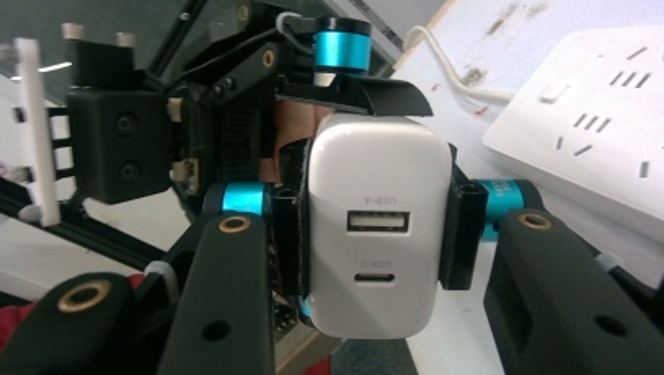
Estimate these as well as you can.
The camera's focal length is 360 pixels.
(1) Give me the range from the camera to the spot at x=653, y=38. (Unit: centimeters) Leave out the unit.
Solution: 16.5
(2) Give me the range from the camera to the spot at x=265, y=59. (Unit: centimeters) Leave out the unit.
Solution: 11.9
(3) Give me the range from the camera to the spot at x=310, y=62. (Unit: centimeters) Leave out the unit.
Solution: 11.9
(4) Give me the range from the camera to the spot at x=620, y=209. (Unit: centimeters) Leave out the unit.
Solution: 14.4
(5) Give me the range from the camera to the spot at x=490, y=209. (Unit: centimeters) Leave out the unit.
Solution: 8.9
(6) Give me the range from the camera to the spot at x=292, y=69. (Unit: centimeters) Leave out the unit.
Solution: 11.8
